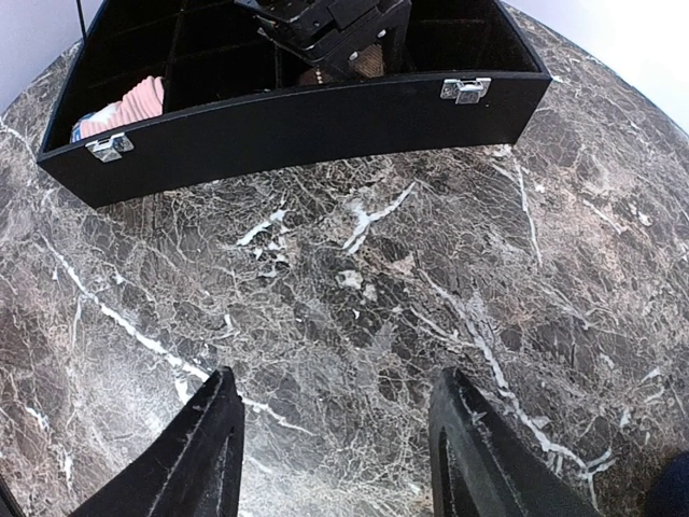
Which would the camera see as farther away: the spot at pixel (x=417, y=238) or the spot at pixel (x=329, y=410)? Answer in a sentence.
Between the spot at pixel (x=329, y=410) and the spot at pixel (x=417, y=238), the one that lies farther from the camera is the spot at pixel (x=417, y=238).
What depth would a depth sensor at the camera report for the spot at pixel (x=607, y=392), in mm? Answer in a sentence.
The range from the camera to the spot at pixel (x=607, y=392) is 195mm.
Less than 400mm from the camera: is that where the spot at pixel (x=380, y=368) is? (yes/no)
yes
